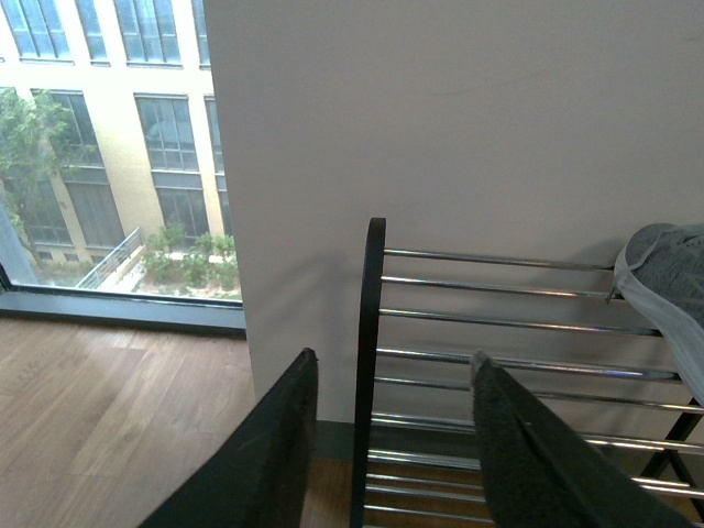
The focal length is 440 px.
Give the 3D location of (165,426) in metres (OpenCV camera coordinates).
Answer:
(-0.411, 0.344, 0.964)

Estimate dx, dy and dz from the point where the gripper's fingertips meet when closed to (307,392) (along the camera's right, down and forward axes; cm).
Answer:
(-1.7, 0.2, -1.7)

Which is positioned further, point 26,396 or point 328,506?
point 26,396

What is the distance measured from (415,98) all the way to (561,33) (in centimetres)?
14.8

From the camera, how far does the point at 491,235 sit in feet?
1.742

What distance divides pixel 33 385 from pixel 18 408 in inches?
3.14

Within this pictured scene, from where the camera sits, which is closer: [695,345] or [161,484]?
[695,345]

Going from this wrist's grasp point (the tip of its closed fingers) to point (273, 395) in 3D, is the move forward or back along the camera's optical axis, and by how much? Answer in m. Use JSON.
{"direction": "back", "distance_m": 0.021}

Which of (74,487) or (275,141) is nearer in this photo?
(275,141)

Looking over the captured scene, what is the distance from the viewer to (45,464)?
0.871 meters

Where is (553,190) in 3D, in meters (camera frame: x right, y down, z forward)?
(0.230, -0.091, 0.497)

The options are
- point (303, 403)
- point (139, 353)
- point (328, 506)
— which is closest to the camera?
point (303, 403)

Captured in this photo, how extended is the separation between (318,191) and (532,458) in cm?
47.9

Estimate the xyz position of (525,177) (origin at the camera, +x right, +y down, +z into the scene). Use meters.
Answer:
(0.196, -0.105, 0.493)

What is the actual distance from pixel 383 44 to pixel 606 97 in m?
0.233

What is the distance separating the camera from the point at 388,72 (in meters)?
0.450

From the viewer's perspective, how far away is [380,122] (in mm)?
478

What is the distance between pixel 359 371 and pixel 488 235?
239mm

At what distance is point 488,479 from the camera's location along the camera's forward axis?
0.292ft

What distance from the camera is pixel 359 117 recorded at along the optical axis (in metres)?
0.477

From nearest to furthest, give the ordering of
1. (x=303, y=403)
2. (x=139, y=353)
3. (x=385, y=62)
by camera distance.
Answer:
(x=303, y=403)
(x=385, y=62)
(x=139, y=353)

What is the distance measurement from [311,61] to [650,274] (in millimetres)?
399

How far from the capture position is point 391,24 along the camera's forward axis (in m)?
0.427

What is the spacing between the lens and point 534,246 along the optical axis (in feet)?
1.747

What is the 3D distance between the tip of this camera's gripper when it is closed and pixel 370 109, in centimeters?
41.8

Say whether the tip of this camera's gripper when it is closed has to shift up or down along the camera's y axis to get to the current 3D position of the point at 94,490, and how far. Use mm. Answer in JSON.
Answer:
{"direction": "down", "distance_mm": 390}

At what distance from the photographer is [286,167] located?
51.7 centimetres
